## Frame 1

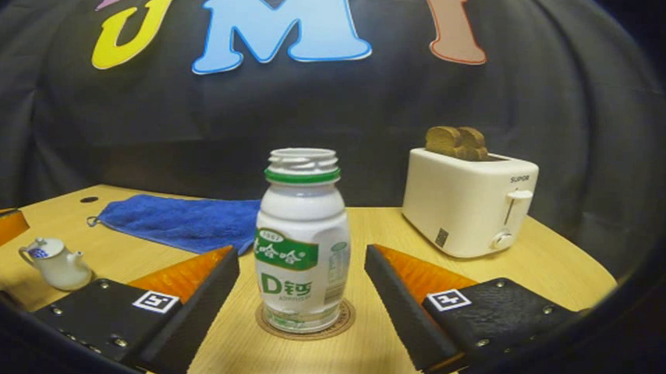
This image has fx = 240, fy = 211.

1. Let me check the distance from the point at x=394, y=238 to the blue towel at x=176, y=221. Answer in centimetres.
35.5 cm
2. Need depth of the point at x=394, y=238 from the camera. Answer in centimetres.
36.7 cm
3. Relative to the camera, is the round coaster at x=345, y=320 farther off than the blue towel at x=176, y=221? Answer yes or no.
No
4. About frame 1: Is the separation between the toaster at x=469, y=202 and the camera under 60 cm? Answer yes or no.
Yes
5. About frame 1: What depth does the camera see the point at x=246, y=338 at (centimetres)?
15.5 cm
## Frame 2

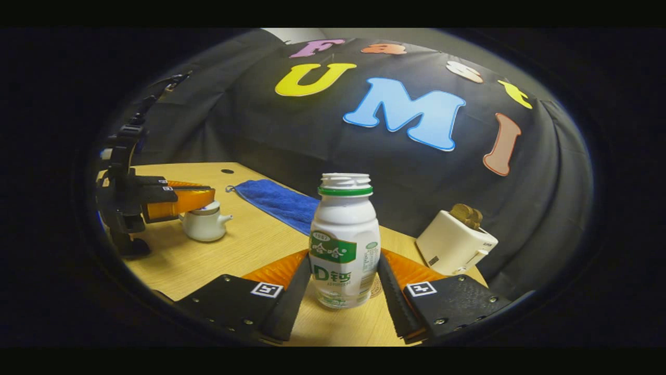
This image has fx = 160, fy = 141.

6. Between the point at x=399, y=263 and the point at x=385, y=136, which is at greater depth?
The point at x=385, y=136
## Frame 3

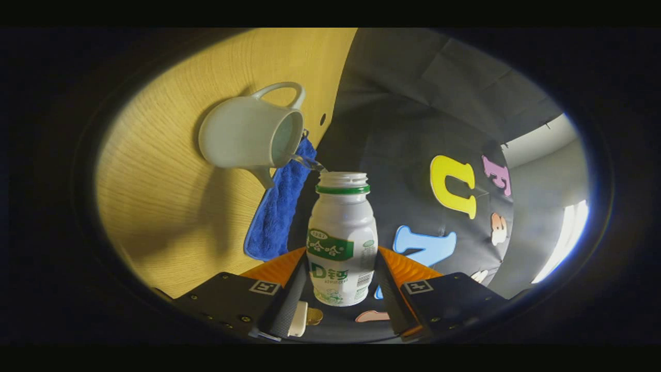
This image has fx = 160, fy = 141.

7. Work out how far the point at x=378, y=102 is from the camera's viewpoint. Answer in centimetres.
53.6 cm
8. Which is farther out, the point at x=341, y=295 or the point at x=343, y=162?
The point at x=343, y=162
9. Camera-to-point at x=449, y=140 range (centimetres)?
50.1 cm
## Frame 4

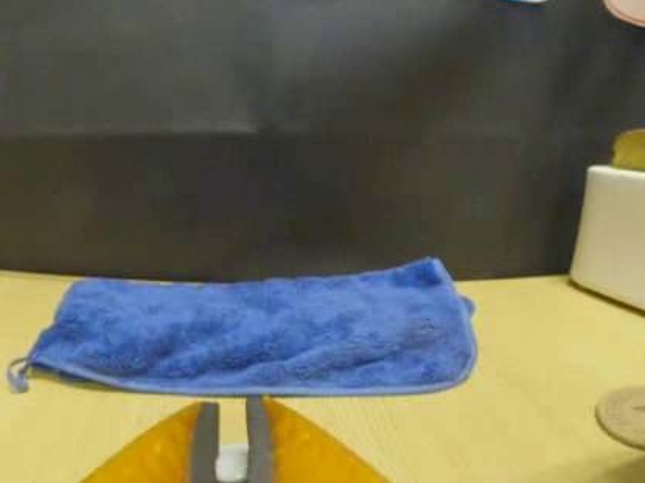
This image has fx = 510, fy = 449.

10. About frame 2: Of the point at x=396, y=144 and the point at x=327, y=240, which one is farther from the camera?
The point at x=396, y=144
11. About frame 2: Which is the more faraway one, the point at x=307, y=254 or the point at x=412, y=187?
The point at x=412, y=187
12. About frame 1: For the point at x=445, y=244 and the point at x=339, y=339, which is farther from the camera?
The point at x=445, y=244
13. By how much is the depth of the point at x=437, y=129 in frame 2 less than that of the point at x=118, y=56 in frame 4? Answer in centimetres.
13.8 cm
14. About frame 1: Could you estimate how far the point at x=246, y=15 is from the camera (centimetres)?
30.8 cm
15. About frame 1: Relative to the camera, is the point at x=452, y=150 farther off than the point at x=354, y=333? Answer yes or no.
Yes
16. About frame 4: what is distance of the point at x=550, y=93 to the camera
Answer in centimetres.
59.2 cm
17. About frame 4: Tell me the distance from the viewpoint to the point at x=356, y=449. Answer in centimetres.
29.7 cm
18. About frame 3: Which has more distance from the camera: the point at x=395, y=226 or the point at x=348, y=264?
The point at x=395, y=226
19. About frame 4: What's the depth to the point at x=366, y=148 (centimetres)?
57.0 cm
